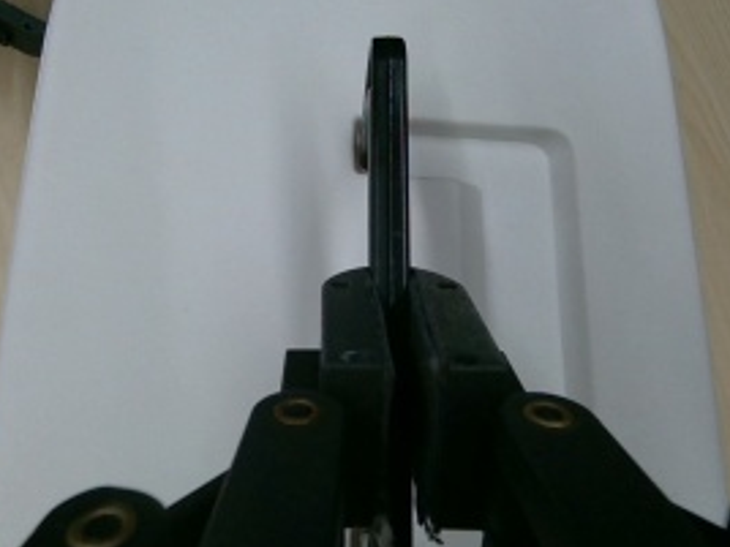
3D distance between the thin black bar @ column 388, row 161 and point column 695, row 88 ... 37.5 cm.
less depth (point column 695, row 88 vs the thin black bar @ column 388, row 161) ... The thin black bar @ column 388, row 161.
closer to viewer point column 151, row 213 vs point column 458, row 469 ... Point column 458, row 469.
greater camera distance (point column 453, row 404, point column 698, row 178) ... Point column 698, row 178.
spatial distance point column 151, row 213 to point column 453, row 404 ... 8.7 cm.
distant one of point column 366, row 6, point column 445, row 393 ... Point column 366, row 6.
